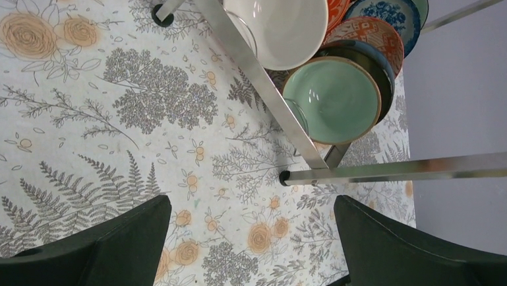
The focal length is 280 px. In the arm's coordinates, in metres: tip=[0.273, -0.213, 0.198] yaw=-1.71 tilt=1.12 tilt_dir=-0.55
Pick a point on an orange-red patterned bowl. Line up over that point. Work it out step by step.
Orange-red patterned bowl: pixel (364, 29)
Where the gripper would land: (140, 193)
Offset right in the image ~ 0.222 m
Offset up in the image ~ 0.205 m
Image right, in the arm's axes = (cos(yaw), sin(yaw)) = (cos(-1.71), sin(-1.71)) = (-0.139, -0.990)
Image up, in the arm's axes = (-sin(yaw), cos(yaw)) = (0.990, -0.139)
Move = offset right * image right + offset up * image up = 0.222 * (-0.139, -0.990) + 0.205 * (0.990, -0.139) = (0.172, -0.248) m
New position = tip + move = (0.273, -0.213) + (0.172, -0.248) = (0.445, -0.461) m
Length of the move = sqrt(0.172**2 + (-0.248)**2) = 0.302 m
Lined up to begin with (within 0.02 m)? 0.302 >= 0.02, so no
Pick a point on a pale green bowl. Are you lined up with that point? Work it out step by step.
Pale green bowl: pixel (333, 89)
Where the gripper would land: (140, 193)
Offset right in the image ~ 0.191 m
Offset up in the image ~ 0.127 m
Image right, in the arm's axes = (cos(yaw), sin(yaw)) = (cos(-1.71), sin(-1.71)) = (-0.139, -0.990)
Image up, in the arm's axes = (-sin(yaw), cos(yaw)) = (0.990, -0.139)
Move = offset right * image right + offset up * image up = 0.191 * (-0.139, -0.990) + 0.127 * (0.990, -0.139) = (0.099, -0.207) m
New position = tip + move = (0.273, -0.213) + (0.099, -0.207) = (0.372, -0.420) m
Length of the move = sqrt(0.099**2 + (-0.207)**2) = 0.229 m
Lined up (within 0.02 m)? 0.229 >= 0.02, so no
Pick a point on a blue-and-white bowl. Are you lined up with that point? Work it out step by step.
Blue-and-white bowl: pixel (397, 12)
Where the gripper would land: (140, 193)
Offset right in the image ~ 0.321 m
Offset up in the image ~ 0.269 m
Image right, in the arm's axes = (cos(yaw), sin(yaw)) = (cos(-1.71), sin(-1.71)) = (-0.139, -0.990)
Image up, in the arm's axes = (-sin(yaw), cos(yaw)) = (0.990, -0.139)
Move = offset right * image right + offset up * image up = 0.321 * (-0.139, -0.990) + 0.269 * (0.990, -0.139) = (0.222, -0.355) m
New position = tip + move = (0.273, -0.213) + (0.222, -0.355) = (0.495, -0.568) m
Length of the move = sqrt(0.222**2 + (-0.355)**2) = 0.419 m
Lined up (within 0.02 m)? 0.419 >= 0.02, so no
